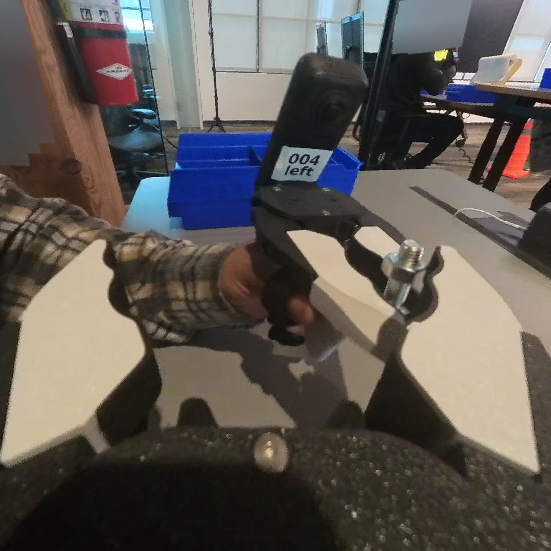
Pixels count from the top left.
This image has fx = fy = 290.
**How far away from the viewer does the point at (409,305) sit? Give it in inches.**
roughly 5.6 inches

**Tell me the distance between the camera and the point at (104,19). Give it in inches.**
roughly 19.4 inches

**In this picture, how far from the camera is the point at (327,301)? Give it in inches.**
roughly 5.4 inches

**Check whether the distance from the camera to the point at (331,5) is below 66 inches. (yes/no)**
no

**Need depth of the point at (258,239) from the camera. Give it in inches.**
roughly 6.7 inches

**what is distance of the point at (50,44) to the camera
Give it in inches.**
roughly 18.9 inches

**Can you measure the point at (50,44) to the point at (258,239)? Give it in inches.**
roughly 24.8 inches

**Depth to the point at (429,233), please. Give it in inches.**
roughly 18.8 inches

